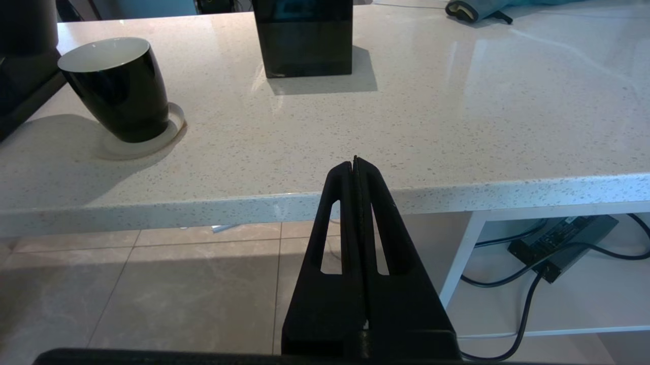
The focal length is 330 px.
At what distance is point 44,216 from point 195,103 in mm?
195

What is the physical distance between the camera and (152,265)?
1214 mm

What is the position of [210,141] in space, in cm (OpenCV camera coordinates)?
(-12.3, -4.3, 34.8)

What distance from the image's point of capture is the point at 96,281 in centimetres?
118.2

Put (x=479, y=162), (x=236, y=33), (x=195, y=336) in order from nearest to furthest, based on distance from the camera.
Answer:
1. (x=479, y=162)
2. (x=236, y=33)
3. (x=195, y=336)

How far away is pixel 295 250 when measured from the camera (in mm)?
1227

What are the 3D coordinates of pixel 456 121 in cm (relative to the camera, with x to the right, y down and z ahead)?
(14.1, -6.7, 35.8)

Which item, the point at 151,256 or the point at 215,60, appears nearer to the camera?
the point at 215,60

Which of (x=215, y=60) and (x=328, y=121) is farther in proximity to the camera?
(x=215, y=60)

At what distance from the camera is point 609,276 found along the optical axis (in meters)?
0.619

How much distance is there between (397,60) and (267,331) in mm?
907

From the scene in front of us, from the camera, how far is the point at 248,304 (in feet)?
3.602

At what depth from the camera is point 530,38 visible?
50.8 centimetres

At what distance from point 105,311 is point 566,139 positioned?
1.354 metres

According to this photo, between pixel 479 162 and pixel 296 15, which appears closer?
pixel 479 162

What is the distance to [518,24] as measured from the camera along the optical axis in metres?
0.552

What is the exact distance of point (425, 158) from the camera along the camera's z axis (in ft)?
1.034

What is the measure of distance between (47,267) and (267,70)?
1.344m

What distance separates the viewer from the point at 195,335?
3.409 ft

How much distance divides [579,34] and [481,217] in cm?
40.9

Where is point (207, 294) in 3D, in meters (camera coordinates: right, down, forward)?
(-0.414, 0.388, 1.129)

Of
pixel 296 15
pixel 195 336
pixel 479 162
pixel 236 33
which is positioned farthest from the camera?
pixel 195 336

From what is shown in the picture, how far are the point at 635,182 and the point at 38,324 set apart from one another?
5.105ft
